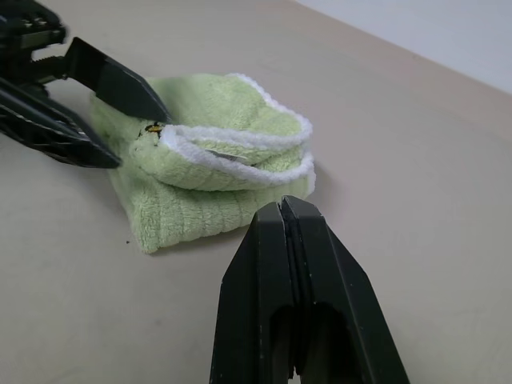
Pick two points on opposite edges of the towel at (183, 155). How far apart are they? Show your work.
Actual span: about 13.4 cm
Edge pixels: (111, 177), (307, 120)
Span in pixels = sqrt((307 - 111)^2 + (177 - 120)^2) = 204 px
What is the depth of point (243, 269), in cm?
6.6
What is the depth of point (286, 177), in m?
0.185
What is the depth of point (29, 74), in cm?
17.2
